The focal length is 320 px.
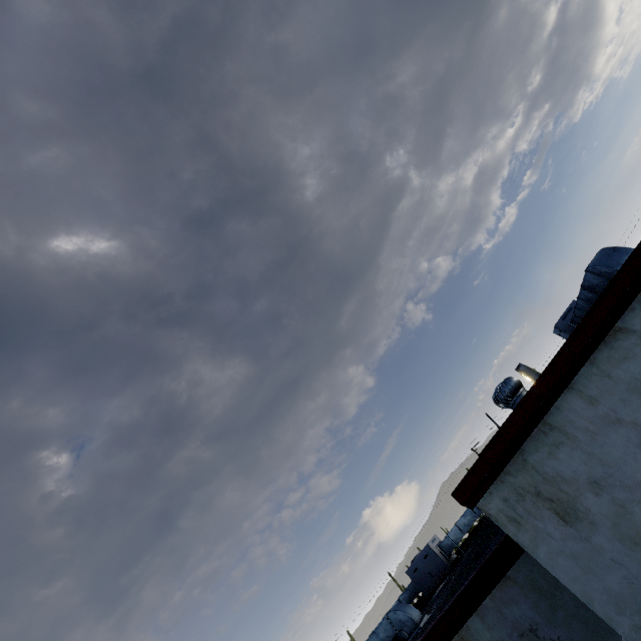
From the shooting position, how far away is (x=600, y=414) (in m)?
3.31

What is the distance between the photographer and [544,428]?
354cm

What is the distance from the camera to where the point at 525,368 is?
17.6 m

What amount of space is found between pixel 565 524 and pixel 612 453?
871mm

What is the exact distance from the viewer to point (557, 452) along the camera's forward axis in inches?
135

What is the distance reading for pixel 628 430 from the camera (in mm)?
3170

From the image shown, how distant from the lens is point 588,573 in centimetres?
313

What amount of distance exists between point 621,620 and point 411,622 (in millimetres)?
6923

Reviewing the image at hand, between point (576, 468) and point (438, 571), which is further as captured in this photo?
point (438, 571)

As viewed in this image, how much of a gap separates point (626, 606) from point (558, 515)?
793 millimetres

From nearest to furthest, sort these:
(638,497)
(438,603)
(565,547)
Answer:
(638,497)
(565,547)
(438,603)

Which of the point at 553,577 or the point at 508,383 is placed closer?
the point at 553,577

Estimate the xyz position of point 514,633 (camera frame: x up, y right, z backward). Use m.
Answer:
(-4.44, 2.75, -4.55)

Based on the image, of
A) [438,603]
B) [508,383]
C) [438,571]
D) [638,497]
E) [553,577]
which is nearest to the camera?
[638,497]

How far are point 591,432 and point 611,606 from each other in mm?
1556

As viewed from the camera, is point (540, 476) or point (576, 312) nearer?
point (540, 476)

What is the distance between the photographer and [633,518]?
3033 mm

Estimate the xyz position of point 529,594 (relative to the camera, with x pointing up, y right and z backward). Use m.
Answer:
(-3.88, 2.96, -4.54)

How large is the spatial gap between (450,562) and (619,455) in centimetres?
1052

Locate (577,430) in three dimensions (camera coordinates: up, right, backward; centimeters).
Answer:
(-116, 271, -338)

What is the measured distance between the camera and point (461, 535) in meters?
10.9

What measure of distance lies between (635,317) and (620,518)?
6.47ft

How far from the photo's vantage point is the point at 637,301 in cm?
332
